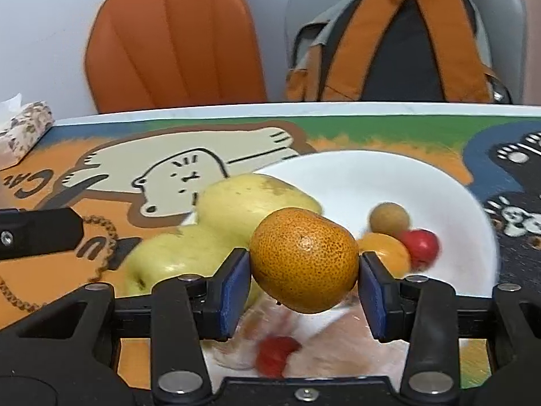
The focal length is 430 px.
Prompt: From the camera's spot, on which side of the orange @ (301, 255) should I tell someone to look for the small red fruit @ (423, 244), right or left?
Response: Right

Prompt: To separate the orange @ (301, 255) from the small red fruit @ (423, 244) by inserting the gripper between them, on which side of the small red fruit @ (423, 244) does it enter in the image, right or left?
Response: Left

